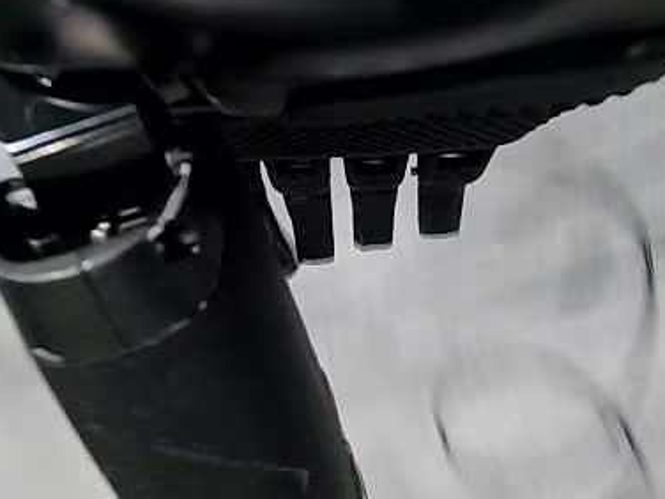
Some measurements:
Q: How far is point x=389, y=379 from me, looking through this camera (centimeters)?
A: 60cm
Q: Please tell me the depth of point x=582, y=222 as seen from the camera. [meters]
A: 0.57m
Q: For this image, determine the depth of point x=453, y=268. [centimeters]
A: 60cm
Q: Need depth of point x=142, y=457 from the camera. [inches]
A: 3in
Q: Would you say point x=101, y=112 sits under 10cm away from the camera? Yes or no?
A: yes
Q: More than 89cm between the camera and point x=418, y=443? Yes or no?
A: no
